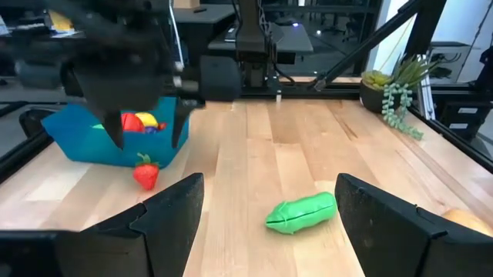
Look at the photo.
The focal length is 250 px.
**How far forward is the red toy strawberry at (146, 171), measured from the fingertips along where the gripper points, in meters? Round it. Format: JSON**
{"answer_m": 0.19}

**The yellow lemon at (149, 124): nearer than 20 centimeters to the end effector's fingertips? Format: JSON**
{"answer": false}

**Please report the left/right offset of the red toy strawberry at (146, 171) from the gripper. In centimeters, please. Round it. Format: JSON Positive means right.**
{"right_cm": -14}

